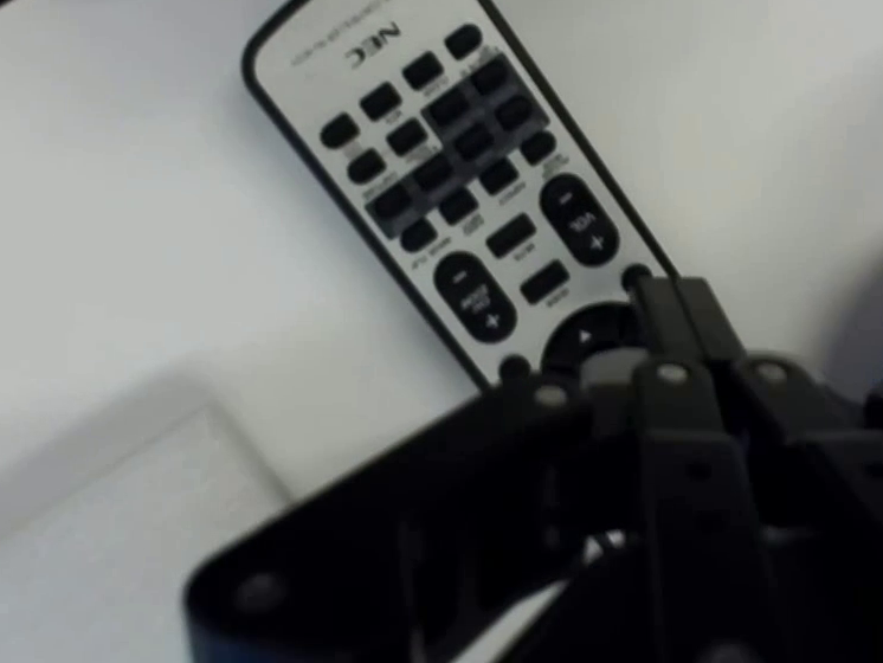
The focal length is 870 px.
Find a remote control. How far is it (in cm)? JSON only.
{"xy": [394, 81], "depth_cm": 18.0}
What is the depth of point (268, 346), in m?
0.198
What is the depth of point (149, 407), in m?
0.196
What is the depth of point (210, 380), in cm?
19.7
